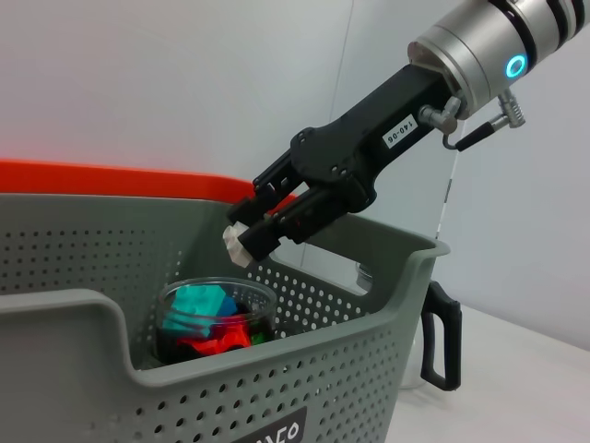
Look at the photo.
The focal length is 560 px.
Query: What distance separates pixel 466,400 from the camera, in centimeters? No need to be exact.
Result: 61 cm
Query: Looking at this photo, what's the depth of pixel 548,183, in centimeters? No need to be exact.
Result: 88 cm
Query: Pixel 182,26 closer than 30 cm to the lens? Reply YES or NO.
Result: NO
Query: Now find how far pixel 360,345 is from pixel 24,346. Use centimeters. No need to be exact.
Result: 20 cm
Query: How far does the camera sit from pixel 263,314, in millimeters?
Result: 346 mm
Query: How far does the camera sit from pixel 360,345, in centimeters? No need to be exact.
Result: 33 cm
